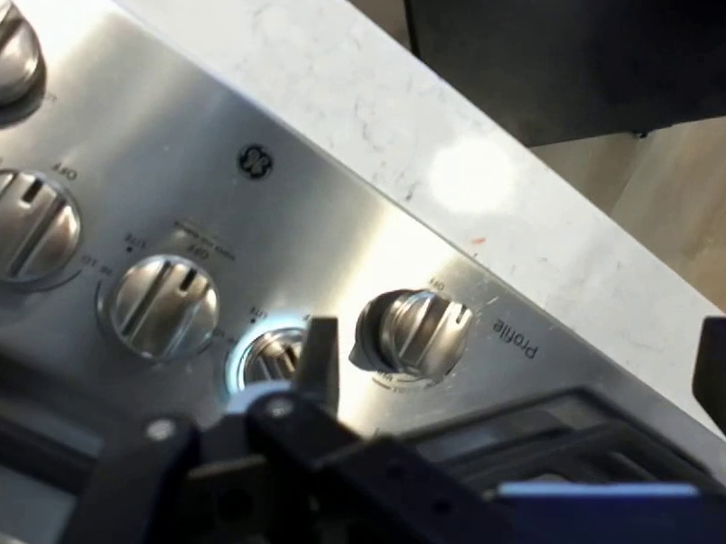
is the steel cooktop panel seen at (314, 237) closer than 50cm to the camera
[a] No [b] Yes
b
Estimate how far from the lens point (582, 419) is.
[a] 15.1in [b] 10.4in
a
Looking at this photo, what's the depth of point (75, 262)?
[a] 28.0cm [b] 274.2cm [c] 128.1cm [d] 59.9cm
a
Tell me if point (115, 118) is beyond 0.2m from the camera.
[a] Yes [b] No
a
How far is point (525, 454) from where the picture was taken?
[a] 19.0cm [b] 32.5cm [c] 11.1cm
b
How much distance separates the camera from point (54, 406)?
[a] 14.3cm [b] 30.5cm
b
